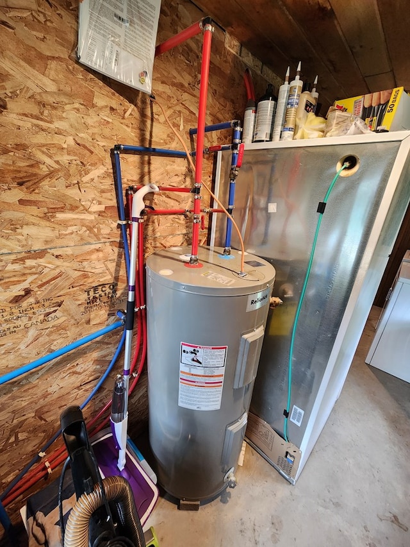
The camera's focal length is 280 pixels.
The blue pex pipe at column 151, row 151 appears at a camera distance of 1.21m.
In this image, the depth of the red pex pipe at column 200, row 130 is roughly 1.04m.
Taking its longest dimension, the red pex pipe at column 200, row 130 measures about 0.83m.
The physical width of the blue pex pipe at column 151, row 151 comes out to 0.02m.
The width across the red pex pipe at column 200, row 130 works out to 0.02m.
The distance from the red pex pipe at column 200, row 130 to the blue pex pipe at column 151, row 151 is 0.27m.
